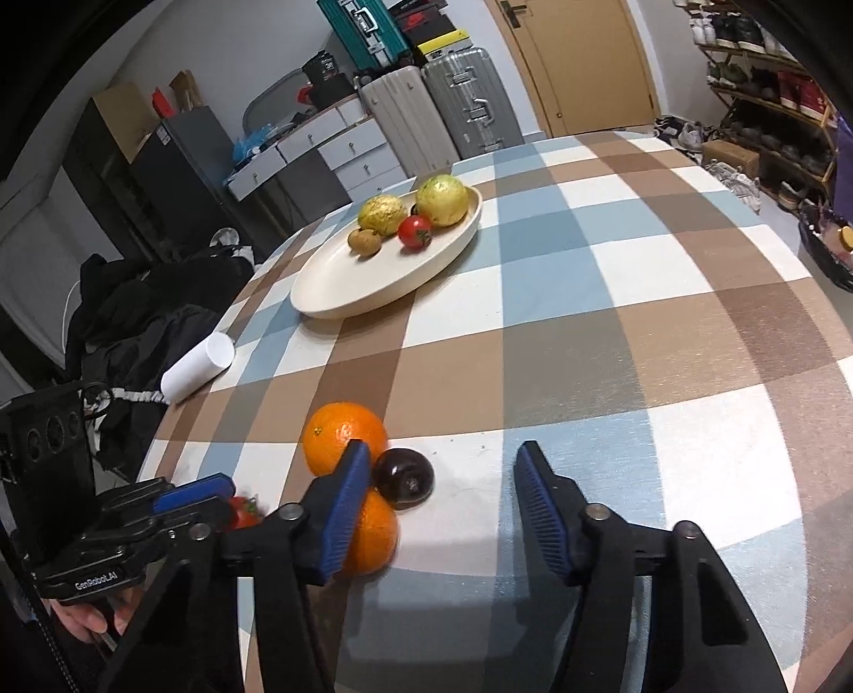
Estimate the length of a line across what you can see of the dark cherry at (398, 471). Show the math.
True size: about 2.8 cm
Endpoints: (383, 453), (425, 501)
Size in pixels = sqrt((425 - 383)^2 + (501 - 453)^2) = 64 px
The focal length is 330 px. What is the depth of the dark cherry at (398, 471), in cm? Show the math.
Distance = focal length * true size / size in pixels = 330 * 2.8 / 64 = 14.4 cm
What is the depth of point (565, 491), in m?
0.09
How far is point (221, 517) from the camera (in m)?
0.12
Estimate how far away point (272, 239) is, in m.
1.97
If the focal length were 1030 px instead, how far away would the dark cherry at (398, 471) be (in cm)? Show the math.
Distance = focal length * true size / size in pixels = 1030 * 2.8 / 64 = 45.1 cm
